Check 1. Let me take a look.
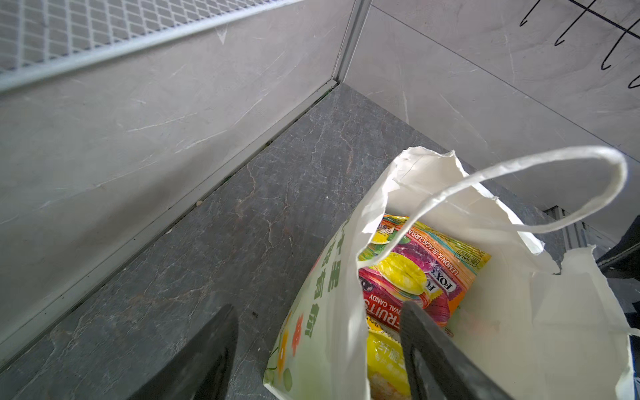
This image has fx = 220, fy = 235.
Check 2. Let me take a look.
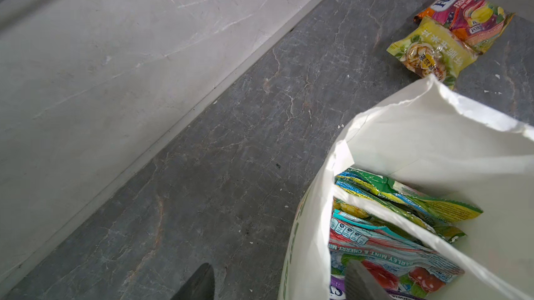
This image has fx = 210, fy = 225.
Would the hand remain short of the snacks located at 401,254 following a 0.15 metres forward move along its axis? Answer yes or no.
No

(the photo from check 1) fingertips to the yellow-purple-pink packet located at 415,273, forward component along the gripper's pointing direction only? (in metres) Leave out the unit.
0.109

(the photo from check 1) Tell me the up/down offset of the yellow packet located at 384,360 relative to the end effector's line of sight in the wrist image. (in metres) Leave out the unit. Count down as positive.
+0.123

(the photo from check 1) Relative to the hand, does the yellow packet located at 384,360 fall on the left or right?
right

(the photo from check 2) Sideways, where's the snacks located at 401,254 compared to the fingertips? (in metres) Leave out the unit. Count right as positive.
+0.123

